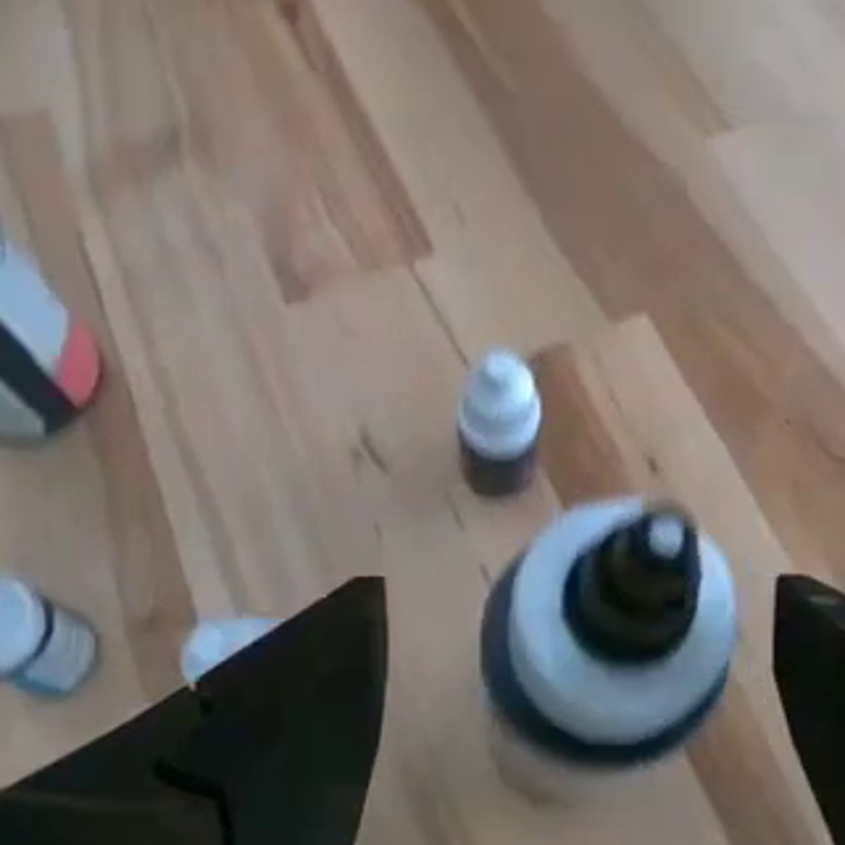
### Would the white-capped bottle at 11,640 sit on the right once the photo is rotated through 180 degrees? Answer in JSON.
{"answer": "yes"}

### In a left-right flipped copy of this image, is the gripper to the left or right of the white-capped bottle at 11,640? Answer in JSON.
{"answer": "left"}

